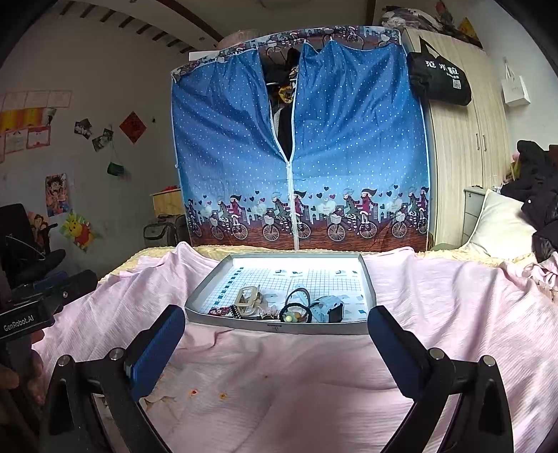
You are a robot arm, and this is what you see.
the spot at (219, 400) depth value (cm) = 18.2
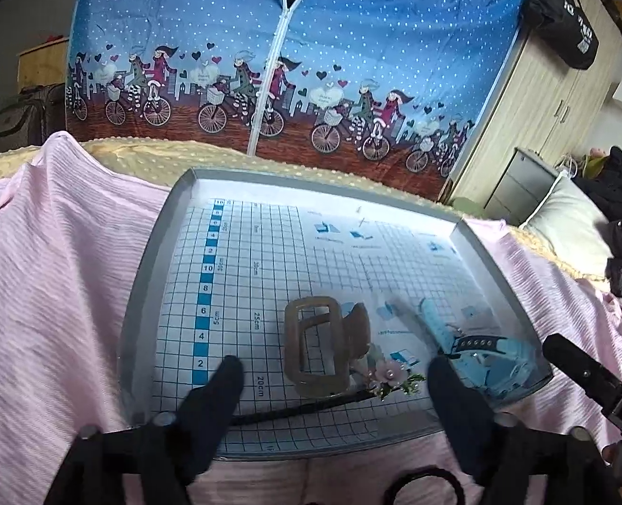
the spot at (432, 129) depth value (cm) = 89.2
